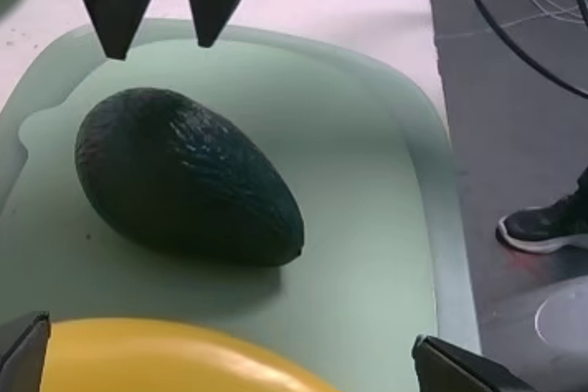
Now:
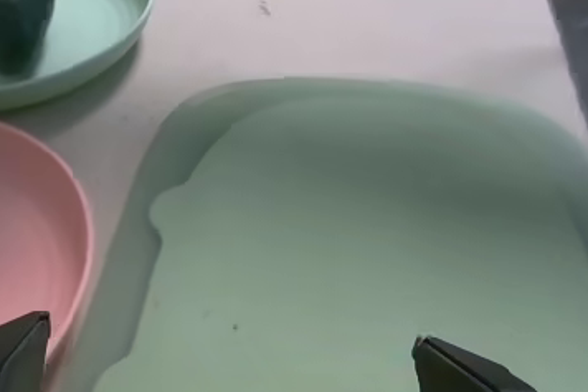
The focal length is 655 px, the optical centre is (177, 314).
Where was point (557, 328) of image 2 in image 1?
[383, 254]
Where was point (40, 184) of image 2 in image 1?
out of view
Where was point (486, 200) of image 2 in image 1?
[338, 141]
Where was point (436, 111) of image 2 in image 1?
[306, 60]
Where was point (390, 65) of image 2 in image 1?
[270, 15]
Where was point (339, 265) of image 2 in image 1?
hidden
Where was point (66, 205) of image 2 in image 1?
out of view
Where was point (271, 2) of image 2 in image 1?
out of view
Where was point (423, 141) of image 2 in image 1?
[289, 85]
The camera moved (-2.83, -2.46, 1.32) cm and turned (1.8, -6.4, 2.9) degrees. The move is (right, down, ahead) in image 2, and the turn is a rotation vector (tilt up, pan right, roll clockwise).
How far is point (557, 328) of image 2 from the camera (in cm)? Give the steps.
Match in image 1: (383, 254)
Lens distortion: small
Corrected for the turn = (383, 254) rotated by (-1.8, 6.4, -2.9) degrees = (463, 260)
Disparity in x = 463 - 557 = -94 px
Pixels from centre = 463 - 177 = 286 px
Depth = (focal length * move right - pixels from centre * move ahead) / disparity = (655 * (-2.83) - 286 * 1.32) / (-94) = (-1853.65 - 377.52) / (-94) = -2231.17 / (-94) = 23.7 cm
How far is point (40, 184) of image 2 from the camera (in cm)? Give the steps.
Match in image 1: out of view, so can't triangulate
Depth by eye: about 27.3 cm
